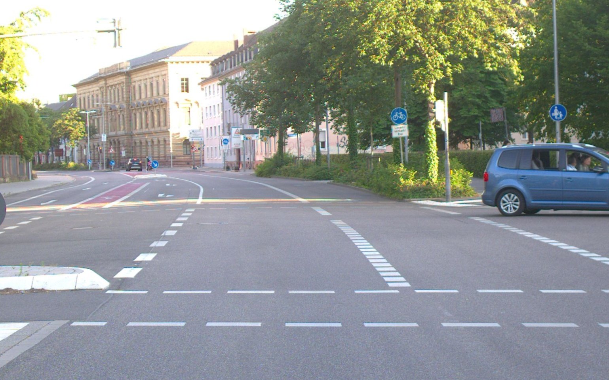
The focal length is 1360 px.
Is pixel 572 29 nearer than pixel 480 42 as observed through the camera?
No

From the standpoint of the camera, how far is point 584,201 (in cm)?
2990

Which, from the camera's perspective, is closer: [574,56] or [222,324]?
[222,324]

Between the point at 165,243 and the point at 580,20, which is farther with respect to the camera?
the point at 580,20

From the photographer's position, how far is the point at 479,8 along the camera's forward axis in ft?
141

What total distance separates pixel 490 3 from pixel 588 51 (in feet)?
30.8

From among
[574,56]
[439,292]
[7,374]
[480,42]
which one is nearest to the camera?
[7,374]

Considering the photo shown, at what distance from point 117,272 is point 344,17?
88.4 feet

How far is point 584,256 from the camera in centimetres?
2016

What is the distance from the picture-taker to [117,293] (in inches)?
592

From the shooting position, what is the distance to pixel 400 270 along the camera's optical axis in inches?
712

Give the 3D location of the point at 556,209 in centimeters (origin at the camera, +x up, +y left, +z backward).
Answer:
(-44, -560, -3029)

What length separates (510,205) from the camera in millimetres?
30683

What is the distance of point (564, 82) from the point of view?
2115 inches

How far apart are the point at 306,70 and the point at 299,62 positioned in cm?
58

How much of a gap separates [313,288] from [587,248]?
7.32 m

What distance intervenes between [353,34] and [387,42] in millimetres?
4270

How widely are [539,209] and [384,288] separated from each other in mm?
16898

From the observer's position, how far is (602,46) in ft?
150

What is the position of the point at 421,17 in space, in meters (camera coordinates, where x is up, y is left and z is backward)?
(5.46, -3.70, -43.01)

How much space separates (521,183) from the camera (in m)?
30.5

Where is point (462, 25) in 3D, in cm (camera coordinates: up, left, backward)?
(530, -511, -4396)

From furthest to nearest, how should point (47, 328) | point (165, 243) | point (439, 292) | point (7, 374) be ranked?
point (165, 243) > point (439, 292) > point (47, 328) > point (7, 374)
